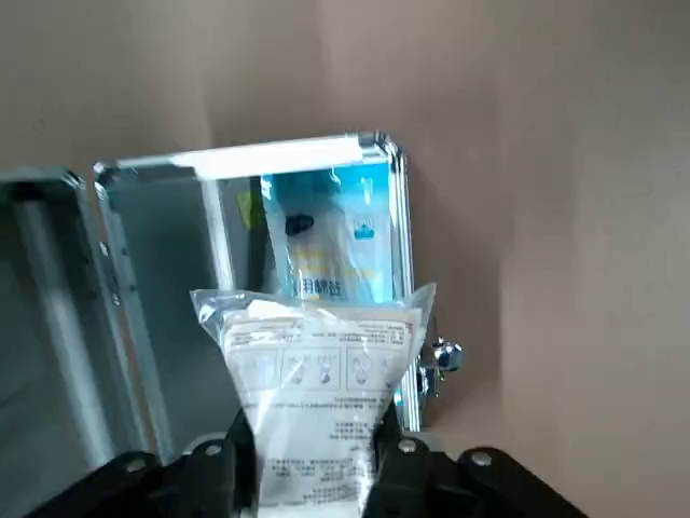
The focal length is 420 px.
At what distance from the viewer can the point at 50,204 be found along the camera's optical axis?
0.22 m

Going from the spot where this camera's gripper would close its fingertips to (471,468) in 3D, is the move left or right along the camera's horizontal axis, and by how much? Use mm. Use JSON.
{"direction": "right", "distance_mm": 38}

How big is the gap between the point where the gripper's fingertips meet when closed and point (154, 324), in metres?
0.15

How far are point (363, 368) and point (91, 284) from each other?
7.01 inches

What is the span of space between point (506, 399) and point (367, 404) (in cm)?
25.8

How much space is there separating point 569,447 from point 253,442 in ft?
1.06

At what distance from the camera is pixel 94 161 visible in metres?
0.34

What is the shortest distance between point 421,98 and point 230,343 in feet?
0.75

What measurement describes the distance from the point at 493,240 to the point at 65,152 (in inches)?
13.80

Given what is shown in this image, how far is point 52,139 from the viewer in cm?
34.1

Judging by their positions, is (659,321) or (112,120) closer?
(659,321)

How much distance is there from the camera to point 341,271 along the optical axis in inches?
12.02

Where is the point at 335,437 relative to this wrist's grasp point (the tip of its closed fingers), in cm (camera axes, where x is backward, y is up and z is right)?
(3.6, 0.4, 0.5)

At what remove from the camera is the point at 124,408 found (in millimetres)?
247

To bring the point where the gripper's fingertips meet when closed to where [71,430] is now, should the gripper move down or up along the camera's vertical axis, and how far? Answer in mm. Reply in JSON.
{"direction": "down", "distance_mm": 41}

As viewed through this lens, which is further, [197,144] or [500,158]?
[197,144]

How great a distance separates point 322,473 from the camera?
0.383ft

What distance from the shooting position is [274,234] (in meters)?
0.32

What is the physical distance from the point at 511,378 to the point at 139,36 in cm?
39.0

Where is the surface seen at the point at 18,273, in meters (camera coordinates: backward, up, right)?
(-0.210, -0.006, -0.166)

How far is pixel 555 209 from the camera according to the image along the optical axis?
29.8 centimetres

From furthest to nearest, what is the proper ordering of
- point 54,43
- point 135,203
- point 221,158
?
point 54,43, point 135,203, point 221,158

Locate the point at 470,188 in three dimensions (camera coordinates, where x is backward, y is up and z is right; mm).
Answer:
(-303, 53, 90)

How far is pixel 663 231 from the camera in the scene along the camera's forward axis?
291mm

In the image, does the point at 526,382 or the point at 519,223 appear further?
the point at 526,382

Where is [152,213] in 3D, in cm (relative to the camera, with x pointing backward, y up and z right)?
(-25.8, 3.0, -12.1)

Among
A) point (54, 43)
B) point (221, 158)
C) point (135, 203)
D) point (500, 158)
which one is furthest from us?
point (54, 43)
